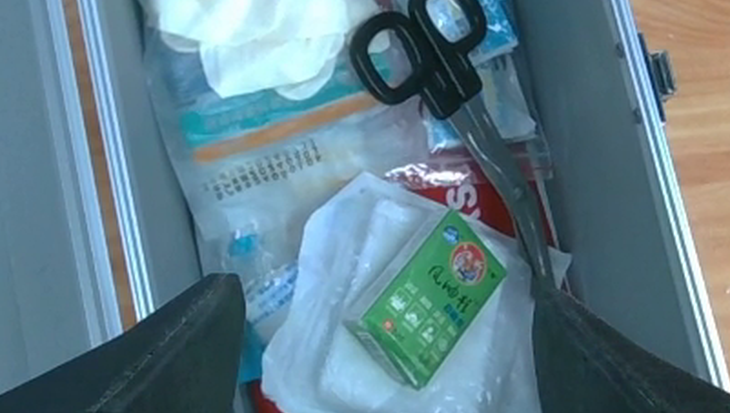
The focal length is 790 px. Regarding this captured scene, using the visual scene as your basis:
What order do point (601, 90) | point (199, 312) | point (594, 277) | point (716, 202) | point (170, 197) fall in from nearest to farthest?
point (199, 312)
point (601, 90)
point (170, 197)
point (594, 277)
point (716, 202)

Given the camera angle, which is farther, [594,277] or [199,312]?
[594,277]

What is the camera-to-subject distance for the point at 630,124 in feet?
0.78

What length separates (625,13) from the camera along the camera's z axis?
23.2 cm

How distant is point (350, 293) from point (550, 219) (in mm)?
99

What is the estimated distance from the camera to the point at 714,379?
0.22m

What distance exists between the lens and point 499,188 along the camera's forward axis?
31.3 centimetres

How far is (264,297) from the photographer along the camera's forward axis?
292 mm

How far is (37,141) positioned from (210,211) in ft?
0.28

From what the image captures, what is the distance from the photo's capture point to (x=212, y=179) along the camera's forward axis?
0.29 m

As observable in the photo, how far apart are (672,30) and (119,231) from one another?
266mm

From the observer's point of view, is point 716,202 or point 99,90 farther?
point 716,202

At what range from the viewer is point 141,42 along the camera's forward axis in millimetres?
292

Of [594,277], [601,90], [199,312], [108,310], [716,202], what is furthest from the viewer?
[716,202]

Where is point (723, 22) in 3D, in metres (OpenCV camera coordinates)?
(0.167, -0.086, 0.359)

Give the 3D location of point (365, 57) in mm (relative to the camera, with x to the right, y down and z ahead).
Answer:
(0, -55, 289)

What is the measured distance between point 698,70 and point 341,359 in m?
0.21

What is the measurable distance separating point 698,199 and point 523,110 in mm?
96

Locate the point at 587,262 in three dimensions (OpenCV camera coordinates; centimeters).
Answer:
(8.7, 2.2, 30.6)

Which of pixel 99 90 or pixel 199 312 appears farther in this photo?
pixel 99 90

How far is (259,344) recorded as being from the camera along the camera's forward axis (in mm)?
290

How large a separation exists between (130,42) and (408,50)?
10.1cm

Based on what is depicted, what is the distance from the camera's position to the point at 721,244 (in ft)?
1.14
